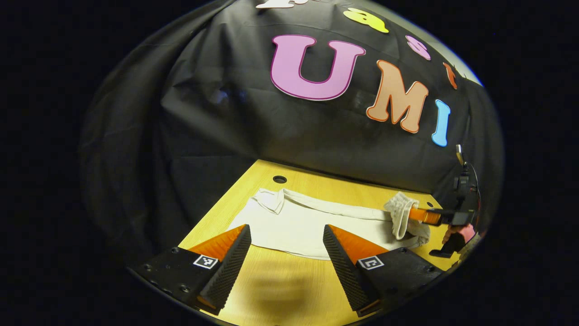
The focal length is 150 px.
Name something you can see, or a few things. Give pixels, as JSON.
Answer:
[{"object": "waistband", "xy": [399, 208]}, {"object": "wooden table", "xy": [280, 294]}]

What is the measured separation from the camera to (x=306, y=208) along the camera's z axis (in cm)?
41.3

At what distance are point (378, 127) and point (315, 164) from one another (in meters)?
0.311

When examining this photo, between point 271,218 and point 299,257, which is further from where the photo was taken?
point 271,218

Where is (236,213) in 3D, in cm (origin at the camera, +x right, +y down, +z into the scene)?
(-14.0, 14.7, 35.0)

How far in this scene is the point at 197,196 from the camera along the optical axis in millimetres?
569

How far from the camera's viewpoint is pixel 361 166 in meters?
0.553

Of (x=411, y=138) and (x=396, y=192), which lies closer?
(x=411, y=138)

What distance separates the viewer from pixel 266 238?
0.292 m

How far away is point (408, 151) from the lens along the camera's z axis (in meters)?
0.456

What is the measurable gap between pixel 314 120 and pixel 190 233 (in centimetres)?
54.5

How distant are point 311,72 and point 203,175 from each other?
63.7cm

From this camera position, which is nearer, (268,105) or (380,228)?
(380,228)

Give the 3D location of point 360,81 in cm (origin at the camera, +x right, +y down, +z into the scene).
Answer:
(24.0, -31.9, 36.4)

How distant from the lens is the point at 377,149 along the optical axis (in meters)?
0.491

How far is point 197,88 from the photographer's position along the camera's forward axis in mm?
404

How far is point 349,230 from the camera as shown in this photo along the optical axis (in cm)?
34.9

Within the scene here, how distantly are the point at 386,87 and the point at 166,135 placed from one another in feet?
2.898
